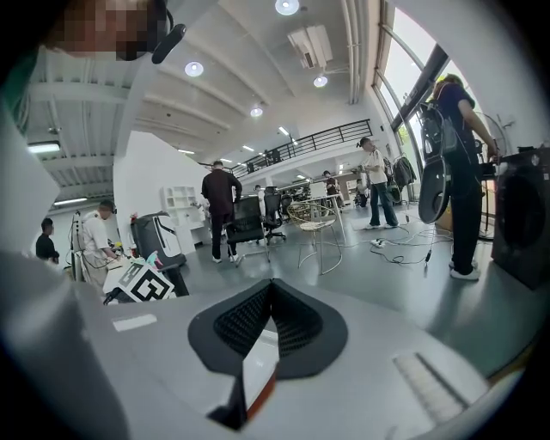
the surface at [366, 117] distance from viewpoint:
3.775 meters
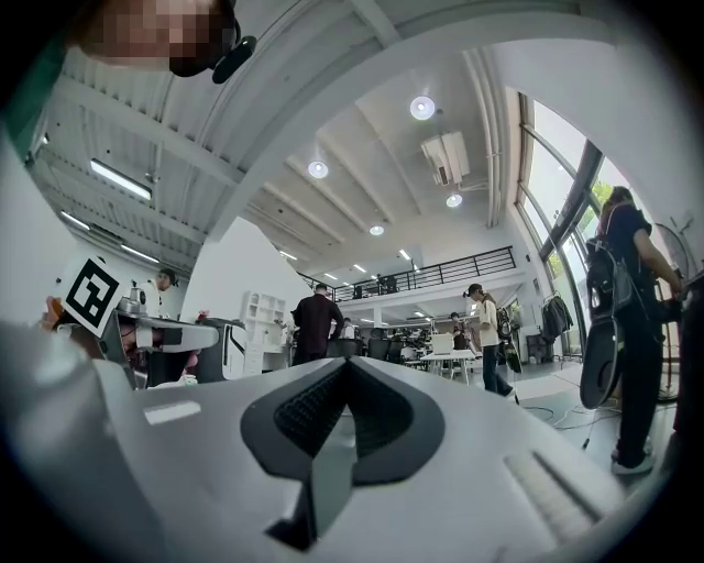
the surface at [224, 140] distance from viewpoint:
1.137 meters
